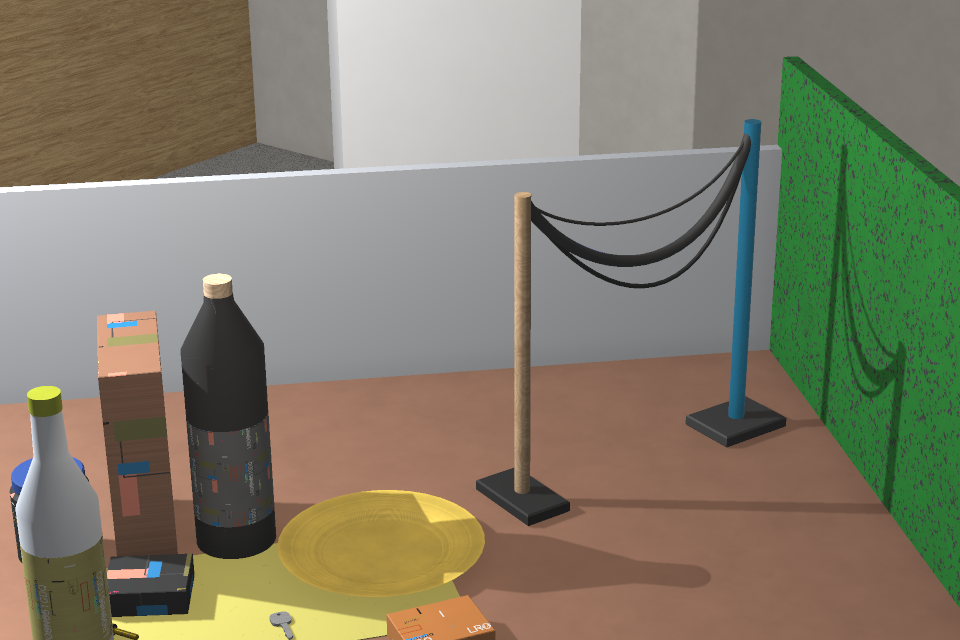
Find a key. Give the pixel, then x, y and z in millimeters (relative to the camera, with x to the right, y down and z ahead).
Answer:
(282,621), at (-201, 307, 1761)

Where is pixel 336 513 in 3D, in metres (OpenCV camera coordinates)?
(-0.162, 0.218, 1.947)

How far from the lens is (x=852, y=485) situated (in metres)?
2.022

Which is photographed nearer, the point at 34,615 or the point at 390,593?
the point at 34,615

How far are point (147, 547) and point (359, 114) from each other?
1332 millimetres

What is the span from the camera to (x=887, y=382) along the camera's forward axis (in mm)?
1941

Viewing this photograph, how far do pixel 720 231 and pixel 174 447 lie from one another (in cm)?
76.6

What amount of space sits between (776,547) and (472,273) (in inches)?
23.10

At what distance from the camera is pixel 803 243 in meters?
2.199

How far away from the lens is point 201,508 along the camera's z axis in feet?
6.129

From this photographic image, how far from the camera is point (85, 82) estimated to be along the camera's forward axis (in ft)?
16.974

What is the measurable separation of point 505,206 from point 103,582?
811mm

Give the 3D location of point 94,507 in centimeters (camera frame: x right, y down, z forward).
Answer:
(-35.9, 17.5, 161.1)

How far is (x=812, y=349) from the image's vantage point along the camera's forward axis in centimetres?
219.2

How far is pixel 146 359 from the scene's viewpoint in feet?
5.872

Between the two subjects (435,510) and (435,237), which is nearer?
(435,510)

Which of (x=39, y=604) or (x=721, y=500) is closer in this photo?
(x=39, y=604)

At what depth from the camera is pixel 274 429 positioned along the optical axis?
2166 mm
